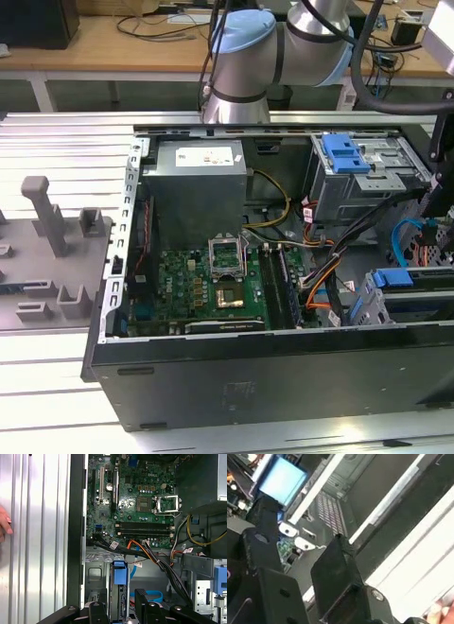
the surface at (x=433, y=483) depth (from camera):
21.7 centimetres
larger camera distance the surface at (x=428, y=597) or the surface at (x=268, y=463):
the surface at (x=428, y=597)
the surface at (x=437, y=623) z distance from camera:
47.1 centimetres
camera-to-disk seen at (x=280, y=478) distance:
22.3 centimetres
lens-to-surface at (x=247, y=610) distance:
9.1 centimetres
the surface at (x=265, y=544) compared to the surface at (x=324, y=532), nearer:
the surface at (x=265, y=544)
